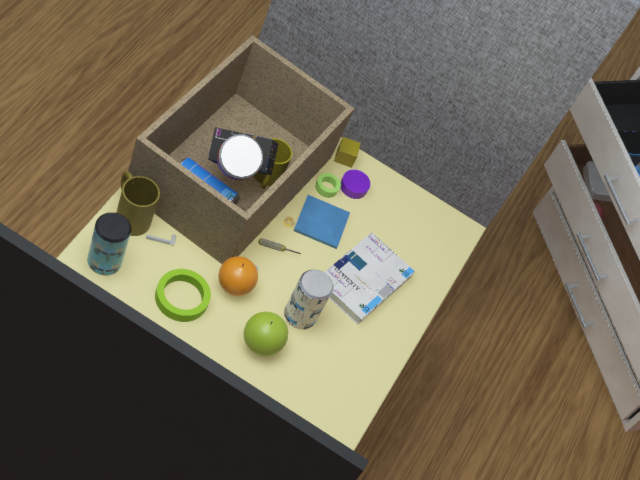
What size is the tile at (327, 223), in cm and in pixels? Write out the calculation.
True size: about 9.4 cm
Endpoints: (301, 212), (343, 230)
Size in the image = sqrt((343 - 301)^2 + (230 - 212)^2) = 46 px
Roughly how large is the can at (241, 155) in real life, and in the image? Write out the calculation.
True size: about 8.9 cm
Endpoints: (224, 174), (256, 141)
Size in the image = sqrt((256 - 224)^2 + (174 - 141)^2) = 46 px
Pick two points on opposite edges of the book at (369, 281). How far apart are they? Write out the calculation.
True size: about 12.1 cm
Endpoints: (345, 254), (385, 299)
Size in the image = sqrt((385 - 345)^2 + (299 - 254)^2) = 60 px
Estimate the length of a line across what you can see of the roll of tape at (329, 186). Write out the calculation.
True size: about 5.0 cm
Endpoints: (317, 180), (338, 190)
Size in the image = sqrt((338 - 317)^2 + (190 - 180)^2) = 23 px
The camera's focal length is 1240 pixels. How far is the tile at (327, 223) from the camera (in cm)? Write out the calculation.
Depth = focal length * true size / size in the image = 1240 * 9.4 / 46 = 253.4 cm
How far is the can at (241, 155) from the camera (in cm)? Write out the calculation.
Depth = focal length * true size / size in the image = 1240 * 8.9 / 46 = 239.9 cm
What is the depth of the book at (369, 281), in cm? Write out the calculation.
Depth = focal length * true size / size in the image = 1240 * 12.1 / 60 = 250.1 cm
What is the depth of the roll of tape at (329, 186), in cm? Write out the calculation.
Depth = focal length * true size / size in the image = 1240 * 5.0 / 23 = 269.6 cm
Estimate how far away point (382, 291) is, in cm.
246.2
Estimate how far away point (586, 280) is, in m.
3.361
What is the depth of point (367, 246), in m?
2.513
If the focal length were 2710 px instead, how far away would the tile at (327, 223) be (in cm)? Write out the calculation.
Depth = focal length * true size / size in the image = 2710 * 9.4 / 46 = 553.8 cm
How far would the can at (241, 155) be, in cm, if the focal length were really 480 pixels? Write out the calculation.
Depth = focal length * true size / size in the image = 480 * 8.9 / 46 = 92.9 cm
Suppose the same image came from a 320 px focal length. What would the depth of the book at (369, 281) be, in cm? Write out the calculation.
Depth = focal length * true size / size in the image = 320 * 12.1 / 60 = 64.5 cm
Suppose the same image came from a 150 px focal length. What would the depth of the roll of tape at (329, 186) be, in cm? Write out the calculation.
Depth = focal length * true size / size in the image = 150 * 5.0 / 23 = 32.6 cm
